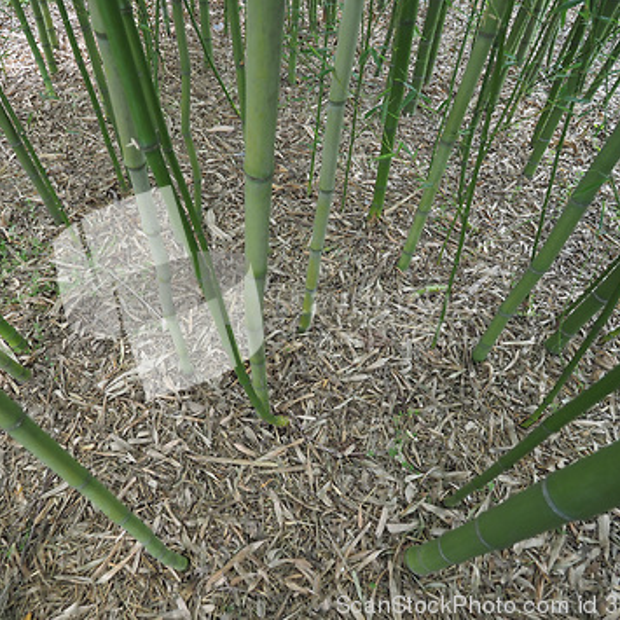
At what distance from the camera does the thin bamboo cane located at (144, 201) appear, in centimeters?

The z-distance from the camera to the thin bamboo cane located at (144, 201) is 130.9 centimeters.

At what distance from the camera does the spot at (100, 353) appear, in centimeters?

The z-distance from the camera to the spot at (100, 353) is 176.8 centimeters.

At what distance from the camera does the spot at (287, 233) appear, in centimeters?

The z-distance from the camera to the spot at (287, 233) is 204.8 centimeters.

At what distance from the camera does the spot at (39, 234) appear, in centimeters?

The z-distance from the camera to the spot at (39, 234) is 204.4 centimeters.

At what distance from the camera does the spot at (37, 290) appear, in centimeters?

The z-distance from the camera to the spot at (37, 290) is 189.5 centimeters.

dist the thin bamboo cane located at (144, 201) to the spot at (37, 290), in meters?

The thin bamboo cane located at (144, 201) and the spot at (37, 290) are 0.808 meters apart.

